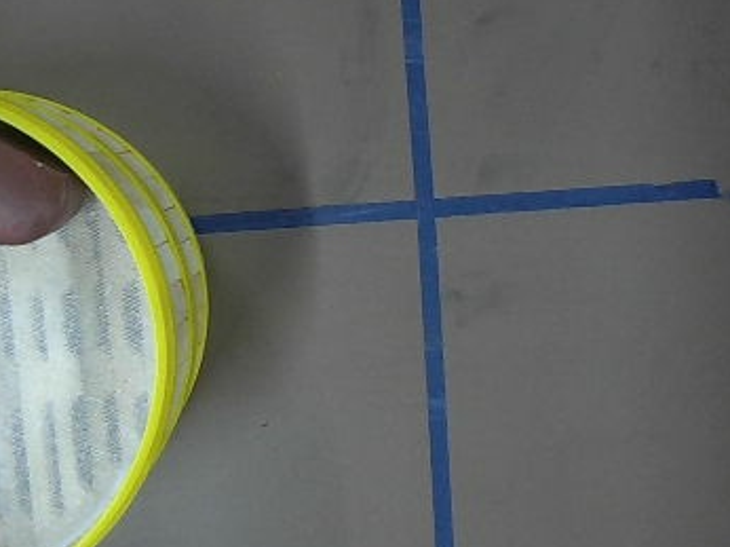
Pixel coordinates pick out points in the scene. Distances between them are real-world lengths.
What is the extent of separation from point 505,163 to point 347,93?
0.293 feet

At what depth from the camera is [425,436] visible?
0.526m

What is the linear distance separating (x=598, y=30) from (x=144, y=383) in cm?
28.6

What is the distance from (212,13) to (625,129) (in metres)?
0.221

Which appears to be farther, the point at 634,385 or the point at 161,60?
the point at 634,385

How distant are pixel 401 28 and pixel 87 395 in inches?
9.37

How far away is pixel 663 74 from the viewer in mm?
507

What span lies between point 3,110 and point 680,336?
0.354 metres

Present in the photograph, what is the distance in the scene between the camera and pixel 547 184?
0.511 meters

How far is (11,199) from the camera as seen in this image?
409mm

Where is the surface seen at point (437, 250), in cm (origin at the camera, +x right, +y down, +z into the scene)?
(3.8, -1.2, 51.3)

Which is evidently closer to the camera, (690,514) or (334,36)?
(334,36)

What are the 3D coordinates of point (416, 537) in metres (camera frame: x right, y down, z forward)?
(0.027, 0.140, 0.533)

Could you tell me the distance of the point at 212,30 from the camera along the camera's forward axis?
0.494 m

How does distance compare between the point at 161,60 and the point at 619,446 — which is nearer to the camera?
the point at 161,60

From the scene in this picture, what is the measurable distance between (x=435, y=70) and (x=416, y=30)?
0.023 m

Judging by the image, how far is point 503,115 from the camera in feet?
1.659

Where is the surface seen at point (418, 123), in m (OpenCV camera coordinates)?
(0.028, -0.077, 0.504)

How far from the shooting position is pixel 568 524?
1.756ft

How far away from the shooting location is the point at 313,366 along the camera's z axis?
51.8 centimetres

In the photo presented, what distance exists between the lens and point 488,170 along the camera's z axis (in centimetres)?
50.9
